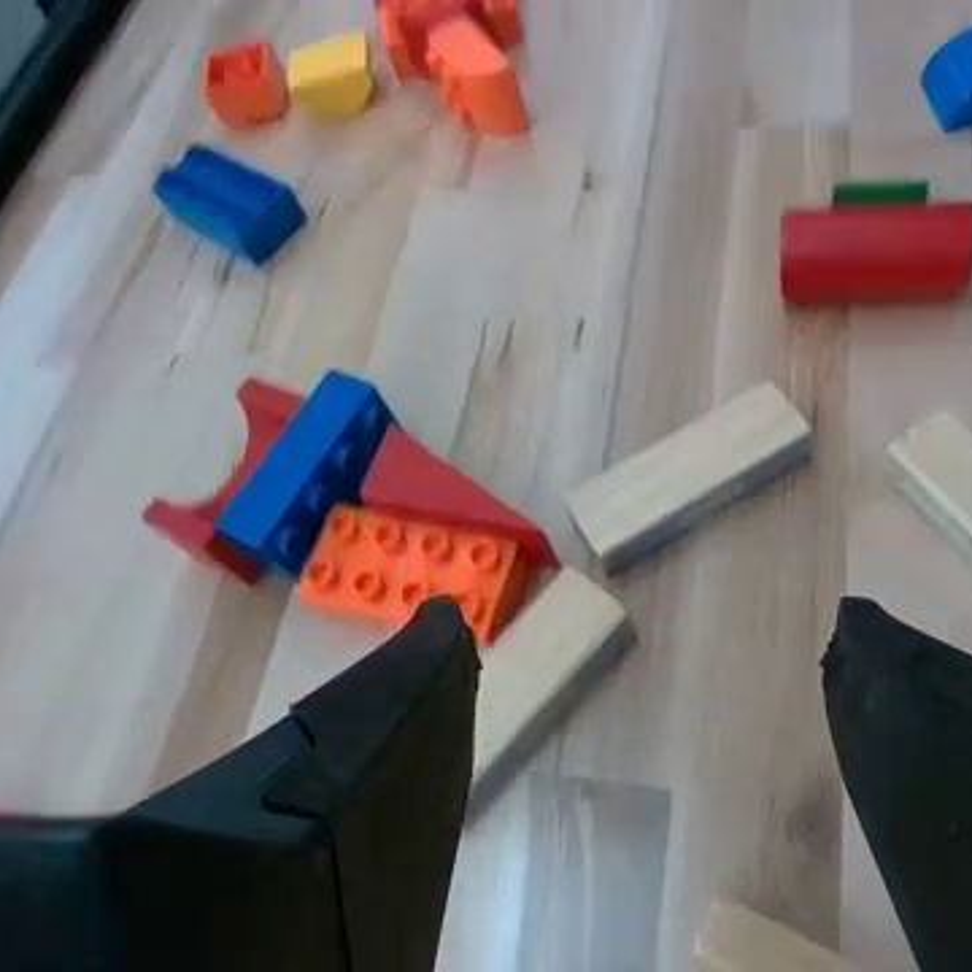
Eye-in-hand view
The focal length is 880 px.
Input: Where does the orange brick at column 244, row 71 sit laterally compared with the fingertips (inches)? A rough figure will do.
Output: Left: 7 in
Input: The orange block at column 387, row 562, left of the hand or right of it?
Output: Left
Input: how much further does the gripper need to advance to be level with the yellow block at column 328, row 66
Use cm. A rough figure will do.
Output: About 35 cm
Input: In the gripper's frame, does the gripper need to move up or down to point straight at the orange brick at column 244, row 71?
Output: Up
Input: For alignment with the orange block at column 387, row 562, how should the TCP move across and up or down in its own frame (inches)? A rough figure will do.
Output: Left: 3 in, down: 2 in
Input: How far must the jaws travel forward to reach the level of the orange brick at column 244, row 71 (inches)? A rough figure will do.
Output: About 14 in
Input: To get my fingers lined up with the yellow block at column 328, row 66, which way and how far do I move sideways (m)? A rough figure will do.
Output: Left: 0.12 m
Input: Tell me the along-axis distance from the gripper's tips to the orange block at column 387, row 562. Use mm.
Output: About 146 mm
